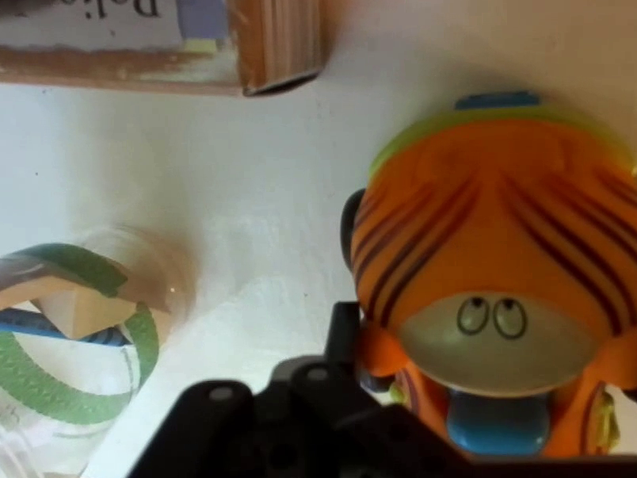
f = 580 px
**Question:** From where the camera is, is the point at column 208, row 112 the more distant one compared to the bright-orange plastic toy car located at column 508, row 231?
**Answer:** Yes.

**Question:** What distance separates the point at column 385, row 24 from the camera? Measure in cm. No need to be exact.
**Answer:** Close to 17 cm.

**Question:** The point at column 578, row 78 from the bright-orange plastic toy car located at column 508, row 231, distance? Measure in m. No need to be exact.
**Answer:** 0.06 m

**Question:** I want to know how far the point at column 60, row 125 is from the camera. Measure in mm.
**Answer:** Maybe 224 mm.

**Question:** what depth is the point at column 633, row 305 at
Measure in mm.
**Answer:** I'd estimate 127 mm.

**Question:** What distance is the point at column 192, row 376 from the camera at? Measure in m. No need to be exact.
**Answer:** It's 0.25 m away.

